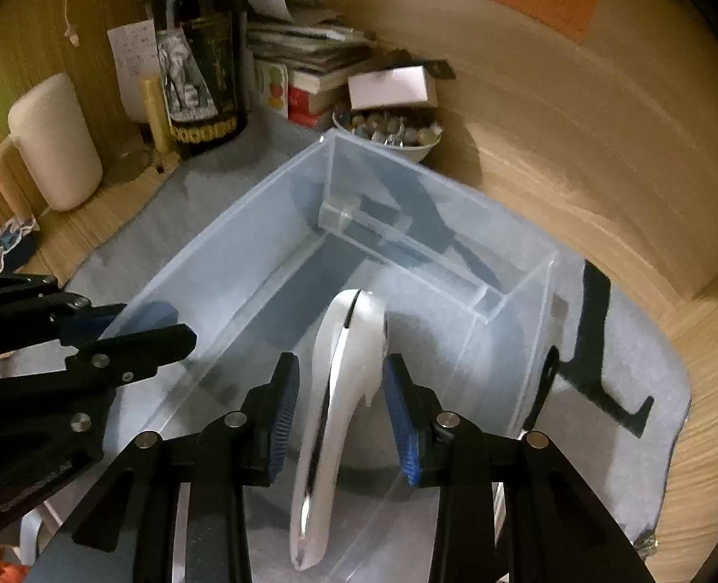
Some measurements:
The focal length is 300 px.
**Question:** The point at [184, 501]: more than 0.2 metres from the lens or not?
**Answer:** nope

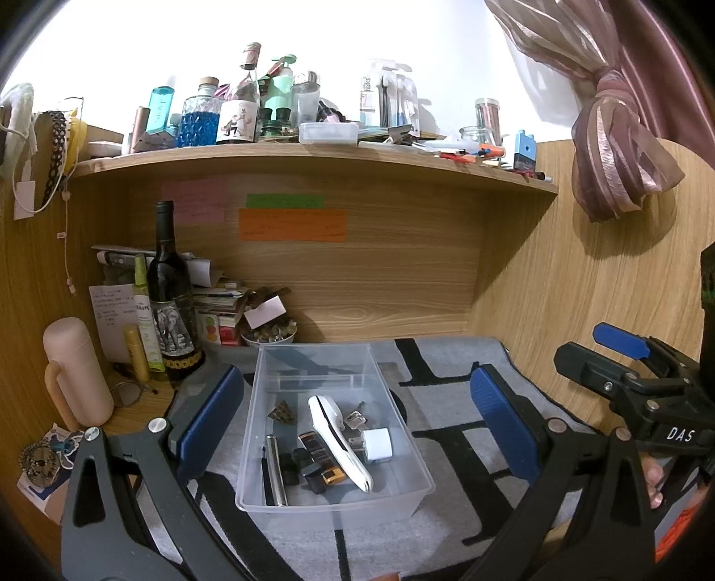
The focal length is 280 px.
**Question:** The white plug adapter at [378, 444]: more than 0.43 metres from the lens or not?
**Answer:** nope

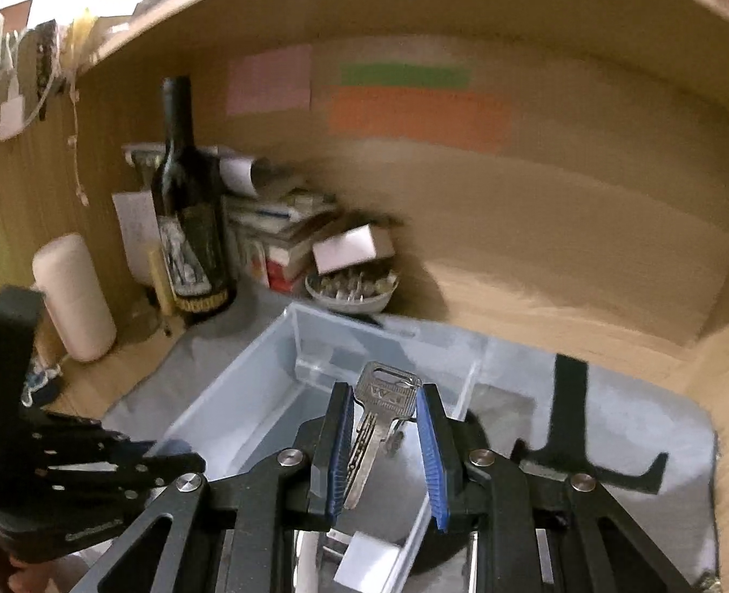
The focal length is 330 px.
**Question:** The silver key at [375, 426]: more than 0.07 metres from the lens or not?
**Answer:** yep

